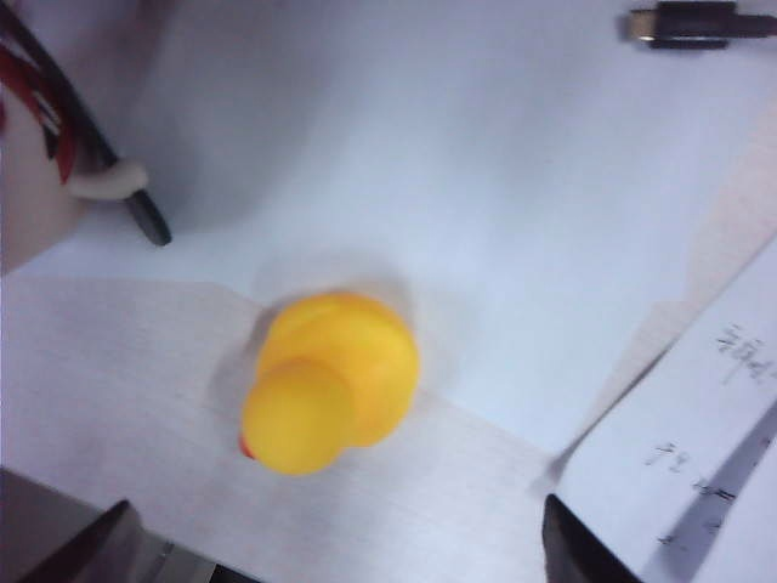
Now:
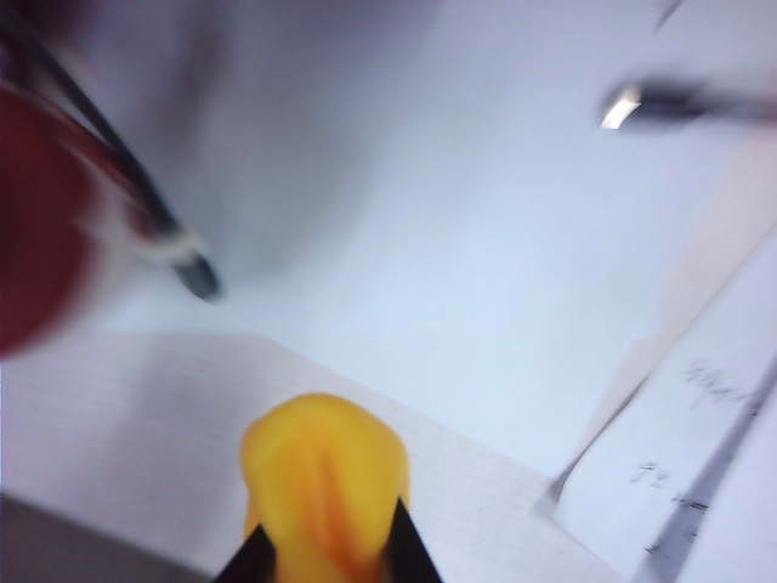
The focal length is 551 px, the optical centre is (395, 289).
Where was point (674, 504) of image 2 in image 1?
[696, 491]
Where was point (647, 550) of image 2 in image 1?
[660, 541]
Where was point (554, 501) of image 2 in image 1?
[554, 481]
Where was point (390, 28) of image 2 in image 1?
out of view
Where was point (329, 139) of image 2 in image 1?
[298, 66]
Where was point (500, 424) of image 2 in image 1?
[494, 394]
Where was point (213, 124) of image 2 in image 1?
[168, 51]
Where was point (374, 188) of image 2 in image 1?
[350, 124]
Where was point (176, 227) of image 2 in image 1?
[116, 167]
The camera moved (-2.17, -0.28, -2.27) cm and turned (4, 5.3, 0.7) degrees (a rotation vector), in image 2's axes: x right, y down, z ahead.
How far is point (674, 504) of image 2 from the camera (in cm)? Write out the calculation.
Match in image 1: (696, 491)
Lens distortion: small
Without the rotation = (696, 491) rotated by (-4, -5.3, -0.7) degrees = (643, 522)
Shift in x = 643 - 674 = -31 px
Pixels from centre = 643 - 395 = 248 px
Depth = (focal length * move right - pixels from centre * move ahead) / shift = (551 * (-2.17) - 248 * (-2.27)) / (-31) = (-1195.67 - (-562.96)) / (-31) = -632.71 / (-31) = 20.4 cm
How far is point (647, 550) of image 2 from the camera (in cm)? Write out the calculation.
Match in image 1: (660, 541)
Lens distortion: small
Without the rotation = (660, 541) rotated by (-4, -5.3, -0.7) degrees = (611, 575)
Shift in x = 611 - 647 = -36 px
Pixels from centre = 611 - 395 = 216 px
Depth = (focal length * move right - pixels from centre * move ahead) / shift = (551 * (-2.17) - 216 * (-2.27)) / (-36) = (-1195.67 - (-490.32)) / (-36) = -705.35 / (-36) = 19.6 cm
